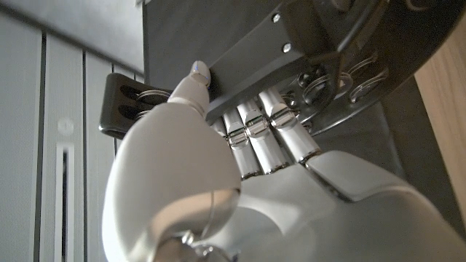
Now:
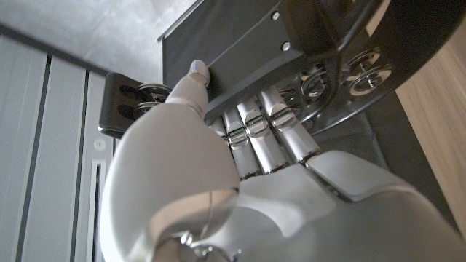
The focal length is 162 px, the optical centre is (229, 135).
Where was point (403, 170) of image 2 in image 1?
[417, 172]
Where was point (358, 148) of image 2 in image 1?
[371, 146]
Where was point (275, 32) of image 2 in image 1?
moved
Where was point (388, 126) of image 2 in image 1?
[406, 123]
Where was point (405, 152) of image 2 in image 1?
[422, 153]
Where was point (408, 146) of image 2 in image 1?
[426, 147]
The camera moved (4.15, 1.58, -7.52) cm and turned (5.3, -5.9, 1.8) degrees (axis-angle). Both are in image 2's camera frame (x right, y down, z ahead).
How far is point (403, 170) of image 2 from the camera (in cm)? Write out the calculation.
In image 1: (417, 172)
Lens distortion: small
With the camera's turn undone = (417, 172) rotated by (-5.3, 5.9, -1.8) degrees = (469, 188)
Disparity in x = 469 - 403 = 66 px
Pixels from centre = 469 - 229 = 240 px
Depth = (focal length × move right - pixels from centre × move ahead) / disparity = (162 × 4.15 - 240 × (-7.52)) / 66 = (672.3 - (-1804.8)) / 66 = 2477.1 / 66 = 37.5 cm
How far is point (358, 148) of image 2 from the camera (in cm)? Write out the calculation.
In image 1: (371, 146)
Lens distortion: small
With the camera's turn undone = (371, 146) rotated by (-5.3, 5.9, -1.8) degrees = (406, 158)
Disparity in x = 406 - 358 = 48 px
Pixels from centre = 406 - 229 = 177 px
Depth = (focal length × move right - pixels from centre × move ahead) / disparity = (162 × 4.15 - 177 × (-7.52)) / 48 = (672.3 - (-1331.04)) / 48 = 2003.34 / 48 = 41.7 cm
